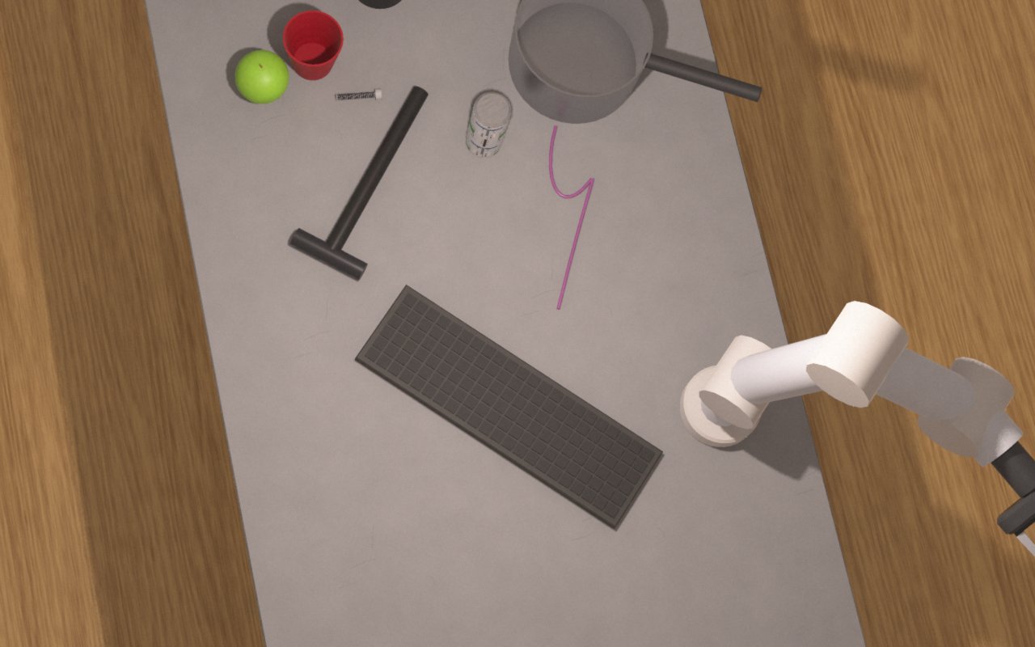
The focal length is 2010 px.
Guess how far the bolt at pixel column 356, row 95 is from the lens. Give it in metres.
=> Roughly 2.92 meters.
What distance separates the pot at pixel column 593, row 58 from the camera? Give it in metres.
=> Roughly 2.99 meters.
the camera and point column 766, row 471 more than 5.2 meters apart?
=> No.
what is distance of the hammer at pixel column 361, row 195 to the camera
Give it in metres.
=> Roughly 2.87 meters.
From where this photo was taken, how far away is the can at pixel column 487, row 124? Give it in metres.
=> Roughly 2.80 meters.
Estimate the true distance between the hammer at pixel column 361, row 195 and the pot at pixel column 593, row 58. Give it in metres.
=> Roughly 0.41 meters.
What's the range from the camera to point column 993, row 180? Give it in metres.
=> Roughly 3.80 meters.
